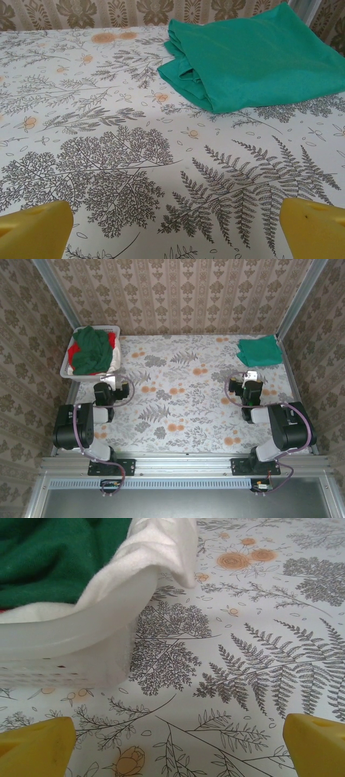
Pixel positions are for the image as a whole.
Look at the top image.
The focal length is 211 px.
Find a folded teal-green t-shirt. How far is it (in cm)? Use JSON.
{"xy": [253, 59], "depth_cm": 26.8}
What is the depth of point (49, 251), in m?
0.078
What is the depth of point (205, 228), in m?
0.156
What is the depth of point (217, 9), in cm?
40.5
